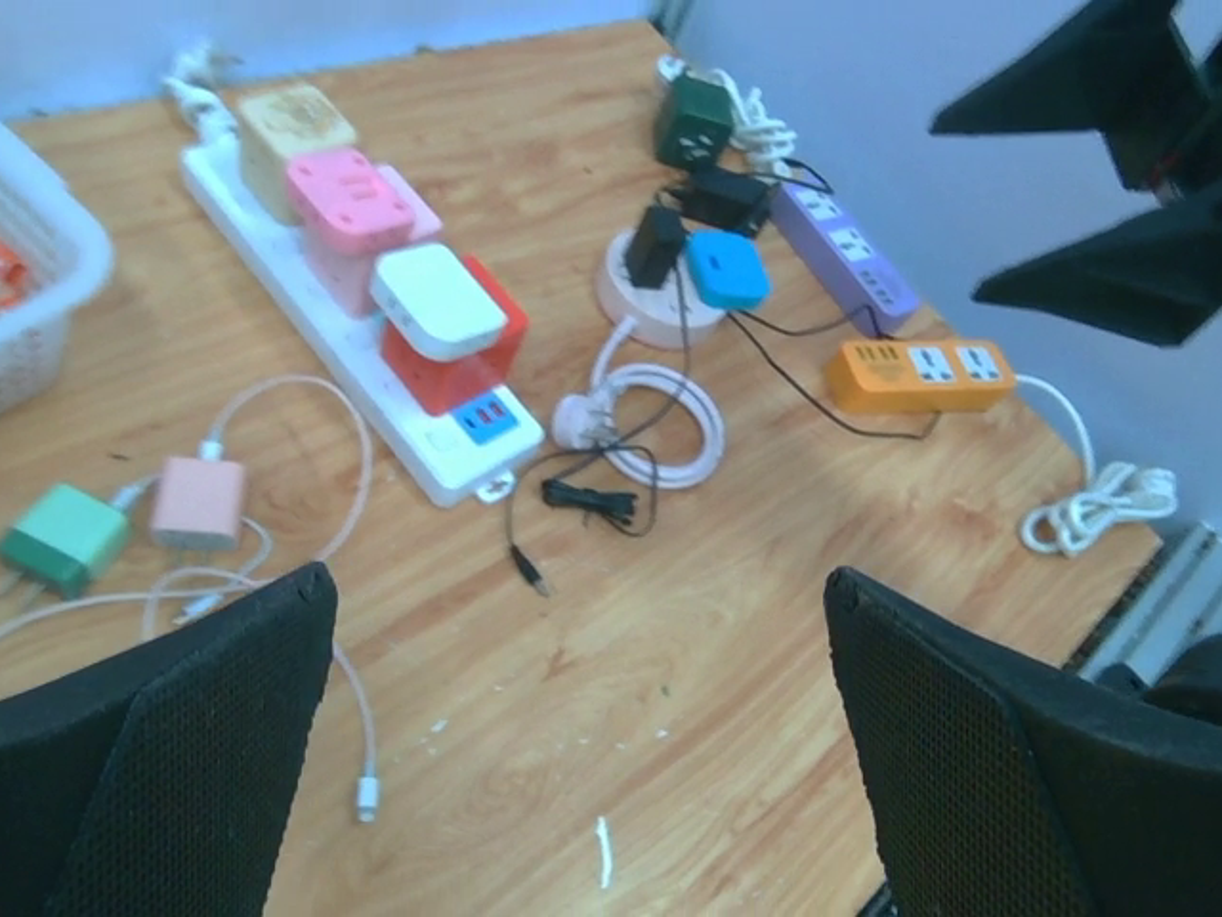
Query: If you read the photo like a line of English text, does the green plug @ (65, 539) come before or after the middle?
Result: Before
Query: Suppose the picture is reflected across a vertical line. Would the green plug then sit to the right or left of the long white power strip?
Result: Right
